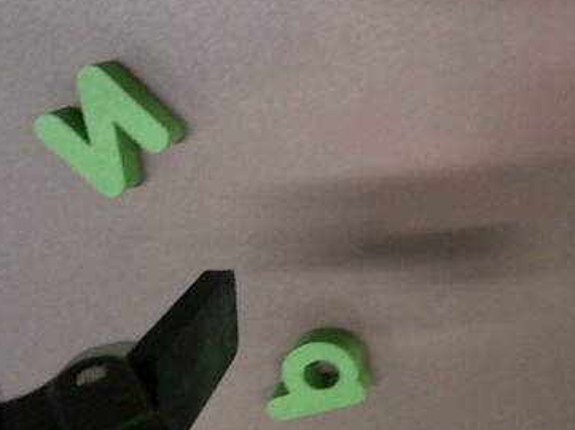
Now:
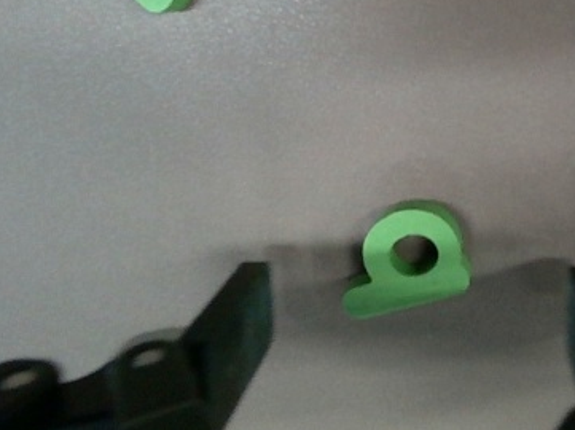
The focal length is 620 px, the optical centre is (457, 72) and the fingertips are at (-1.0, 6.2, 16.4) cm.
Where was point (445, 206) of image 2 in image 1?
[348, 334]
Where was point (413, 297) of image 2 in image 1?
[321, 405]
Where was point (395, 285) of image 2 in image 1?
[307, 396]
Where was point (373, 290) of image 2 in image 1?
[290, 399]
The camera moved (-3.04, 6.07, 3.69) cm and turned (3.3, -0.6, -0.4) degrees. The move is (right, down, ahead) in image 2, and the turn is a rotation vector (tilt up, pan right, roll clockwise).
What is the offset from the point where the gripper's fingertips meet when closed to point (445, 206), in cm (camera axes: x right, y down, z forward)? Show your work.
In image 1: (348, 334)
Lens distortion: small
Corrected for the turn = (348, 334) rotated by (-3.3, 0.6, 0.4) degrees = (350, 376)
Shift in y = 376 - 206 = 170 px
Pixels from centre = 376 - 72 = 304 px
Depth = (focal length * move down - pixels from centre * move ahead) / shift = (620 * 6.07 - 304 * 3.69) / 170 = (3763.4 - 1121.76) / 170 = 2641.64 / 170 = 15.5 cm
Right of the camera = (x - centre x) * depth / focal length = (445 - 457) * 15.5 / 620 = -0.3 cm
Down from the camera = (y - centre y) * depth / focal length = (206 - 72) * 15.5 / 620 = 3.4 cm
Offset = (right, down, depth) - fingertips = (-0.3, 3.4, 15.5) - (-1.0, 6.2, 16.4) = (0.7, -2.8, -0.9) cm
Would the fingertips close on that exact spot? no
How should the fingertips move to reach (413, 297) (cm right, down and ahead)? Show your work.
In image 1: (321, 405)
Lens distortion: small
Corrected for the turn = (321, 405) rotated by (-3.3, 0.6, 0.4) degrees = (321, 451)
Shift in y = 451 - 297 = 154 px
Pixels from centre = 451 - 72 = 379 px
Depth = (focal length * move down - pixels from centre * move ahead) / shift = (620 * 6.07 - 379 * 3.69) / 154 = (3763.4 - 1398.51) / 154 = 2364.89 / 154 = 15.4 cm
Right of the camera = (x - centre x) * depth / focal length = (413 - 457) * 15.4 / 620 = -1.1 cm
Down from the camera = (y - centre y) * depth / focal length = (297 - 72) * 15.4 / 620 = 5.6 cm
Offset = (right, down, depth) - fingertips = (-1.1, 5.6, 15.4) - (-1.0, 6.2, 16.4) = (-0.1, -0.6, -1.0) cm
Would the fingertips close on that exact spot? yes
